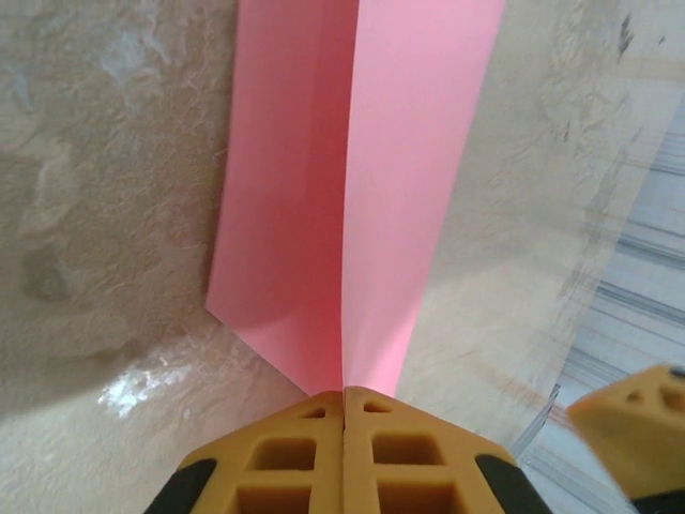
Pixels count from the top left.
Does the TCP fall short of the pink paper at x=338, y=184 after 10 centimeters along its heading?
No.
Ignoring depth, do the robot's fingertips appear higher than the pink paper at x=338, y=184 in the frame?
No.
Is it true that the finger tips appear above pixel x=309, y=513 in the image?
Yes.
